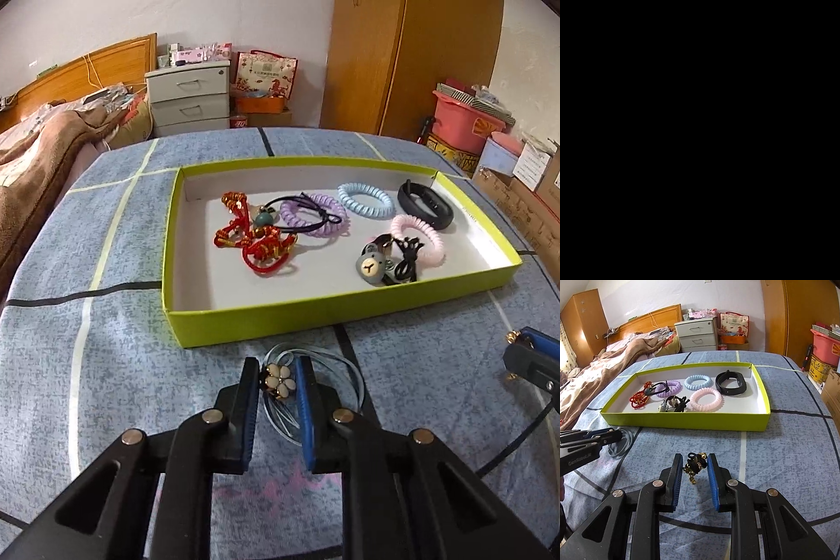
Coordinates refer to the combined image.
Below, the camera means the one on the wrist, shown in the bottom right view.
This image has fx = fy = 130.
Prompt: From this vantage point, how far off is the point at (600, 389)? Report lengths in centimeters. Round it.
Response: about 53 centimeters

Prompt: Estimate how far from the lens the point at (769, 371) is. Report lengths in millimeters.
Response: about 269 millimeters

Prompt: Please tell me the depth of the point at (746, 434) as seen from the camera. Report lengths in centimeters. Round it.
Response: about 16 centimeters

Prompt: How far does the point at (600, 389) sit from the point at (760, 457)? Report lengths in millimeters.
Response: about 729 millimeters

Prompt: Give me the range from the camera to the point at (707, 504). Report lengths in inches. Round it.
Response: about 4 inches

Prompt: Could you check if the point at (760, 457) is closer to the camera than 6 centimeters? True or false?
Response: false

